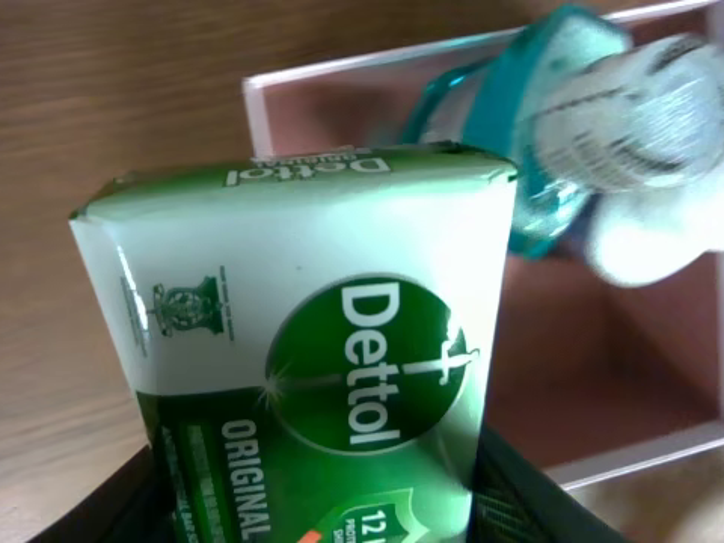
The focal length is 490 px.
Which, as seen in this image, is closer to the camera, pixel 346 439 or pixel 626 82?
pixel 346 439

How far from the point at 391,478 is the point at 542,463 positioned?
194 mm

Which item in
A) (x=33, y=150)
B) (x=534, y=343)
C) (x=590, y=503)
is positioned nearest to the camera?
(x=33, y=150)

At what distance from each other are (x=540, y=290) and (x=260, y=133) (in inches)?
7.94

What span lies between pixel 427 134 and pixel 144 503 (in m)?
0.180

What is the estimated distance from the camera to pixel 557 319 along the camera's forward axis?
0.307m

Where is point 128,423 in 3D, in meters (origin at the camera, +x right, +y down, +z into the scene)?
(-0.134, 0.087, 0.271)

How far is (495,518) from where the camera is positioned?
0.075 m

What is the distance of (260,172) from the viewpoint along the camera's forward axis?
61 millimetres

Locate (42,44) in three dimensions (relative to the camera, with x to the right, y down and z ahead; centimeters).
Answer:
(-15.8, -11.3, 23.1)

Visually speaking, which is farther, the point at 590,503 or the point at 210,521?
the point at 590,503

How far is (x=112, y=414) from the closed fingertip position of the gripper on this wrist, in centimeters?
22.5

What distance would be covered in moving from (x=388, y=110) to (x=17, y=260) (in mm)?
211

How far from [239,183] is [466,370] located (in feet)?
0.129

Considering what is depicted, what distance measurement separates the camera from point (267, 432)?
2.61 inches

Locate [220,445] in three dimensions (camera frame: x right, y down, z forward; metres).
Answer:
(-0.020, 0.024, 0.066)

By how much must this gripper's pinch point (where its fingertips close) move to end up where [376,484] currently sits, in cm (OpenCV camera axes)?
(0.9, -0.2, -2.1)

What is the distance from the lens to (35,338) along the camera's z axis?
0.254 m

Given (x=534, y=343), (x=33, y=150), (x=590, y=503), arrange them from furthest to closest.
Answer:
(x=590, y=503) → (x=534, y=343) → (x=33, y=150)

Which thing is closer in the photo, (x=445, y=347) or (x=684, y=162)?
(x=445, y=347)

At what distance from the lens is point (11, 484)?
0.264 m

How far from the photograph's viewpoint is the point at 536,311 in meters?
0.304

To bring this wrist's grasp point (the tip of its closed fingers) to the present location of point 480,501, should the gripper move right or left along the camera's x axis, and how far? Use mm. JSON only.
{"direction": "right", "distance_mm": 26}

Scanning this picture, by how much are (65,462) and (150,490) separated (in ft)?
0.841

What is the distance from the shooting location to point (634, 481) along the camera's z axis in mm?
343

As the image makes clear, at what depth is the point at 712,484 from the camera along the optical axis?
35.5 cm

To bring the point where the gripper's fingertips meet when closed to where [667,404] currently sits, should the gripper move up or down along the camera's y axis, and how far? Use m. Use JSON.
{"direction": "down", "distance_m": 0.036}
